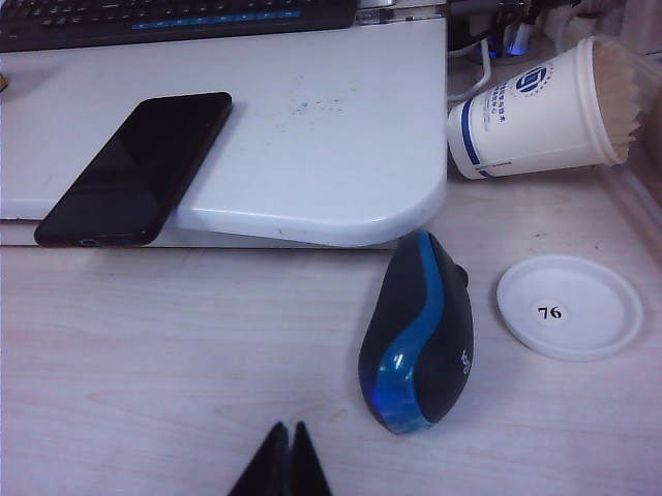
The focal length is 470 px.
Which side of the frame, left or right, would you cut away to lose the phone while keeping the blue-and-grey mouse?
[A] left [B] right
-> A
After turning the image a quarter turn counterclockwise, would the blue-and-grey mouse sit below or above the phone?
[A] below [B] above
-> B
